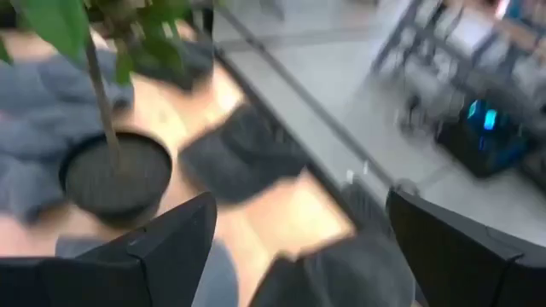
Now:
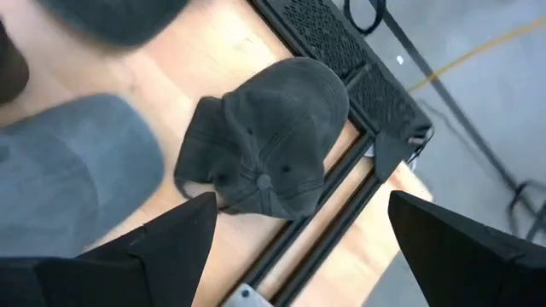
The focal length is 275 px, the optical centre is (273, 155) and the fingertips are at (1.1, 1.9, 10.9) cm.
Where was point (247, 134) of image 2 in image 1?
[323, 288]
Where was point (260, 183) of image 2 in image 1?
out of view
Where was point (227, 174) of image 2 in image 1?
out of view
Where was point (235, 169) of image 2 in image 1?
out of view
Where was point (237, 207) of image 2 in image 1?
out of view
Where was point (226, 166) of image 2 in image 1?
out of view
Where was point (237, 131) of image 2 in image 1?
[314, 283]
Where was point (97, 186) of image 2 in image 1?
out of view
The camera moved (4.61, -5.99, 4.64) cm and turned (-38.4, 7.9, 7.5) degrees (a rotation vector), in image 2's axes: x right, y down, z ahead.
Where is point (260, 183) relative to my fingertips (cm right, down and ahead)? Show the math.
In image 1: out of view, so can't triangulate
Estimated depth ≈ 31.1 cm
Right of the camera = (x − centre x) × depth / focal length = (260 − 273) × 31.1 / 275 = -1.5 cm
Down from the camera = (y − centre y) × depth / focal length = (183 − 155) × 31.1 / 275 = 3.2 cm
Offset = (right, down, depth) − fingertips = (-1.5, 3.2, 31.1) − (1.1, 1.9, 10.9) = (-2.6, 1.3, 20.2) cm
Between the fingers? no
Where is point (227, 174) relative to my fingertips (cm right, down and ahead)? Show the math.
In image 1: out of view, so can't triangulate
Estimated depth ≈ 31.2 cm
Right of the camera = (x − centre x) × depth / focal length = (227 − 273) × 31.2 / 275 = -5.2 cm
Down from the camera = (y − centre y) × depth / focal length = (174 − 155) × 31.2 / 275 = 2.2 cm
Offset = (right, down, depth) − fingertips = (-5.2, 2.2, 31.2) − (1.1, 1.9, 10.9) = (-6.3, 0.3, 20.3) cm
Between the fingers? no
